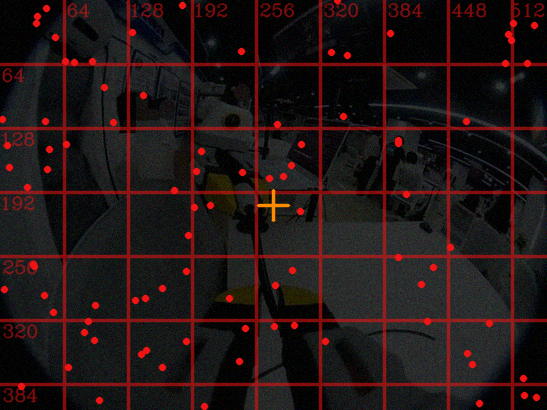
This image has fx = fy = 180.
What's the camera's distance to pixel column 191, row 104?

It's about 3.27 metres away.

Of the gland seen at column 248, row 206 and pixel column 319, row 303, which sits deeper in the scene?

It's the gland seen at column 248, row 206.

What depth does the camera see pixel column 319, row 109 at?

Estimated at 4.16 metres.

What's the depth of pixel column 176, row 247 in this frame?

Approximately 0.28 metres.

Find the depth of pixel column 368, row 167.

About 3.35 metres.

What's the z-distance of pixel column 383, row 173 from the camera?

Roughly 3.17 metres.

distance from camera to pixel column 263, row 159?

Its depth is about 1.48 metres.

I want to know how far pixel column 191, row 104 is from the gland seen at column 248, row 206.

They're about 4.27 metres apart.

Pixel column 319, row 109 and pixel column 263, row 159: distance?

Close to 3.68 metres.

